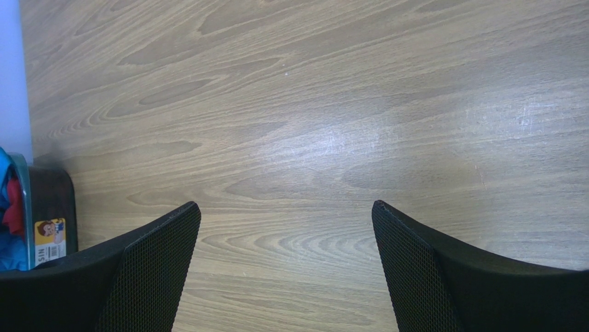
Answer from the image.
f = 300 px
1. Locate the basket with one point. It may not be in the frame, in which case answer "can't see it".
<27, 207>
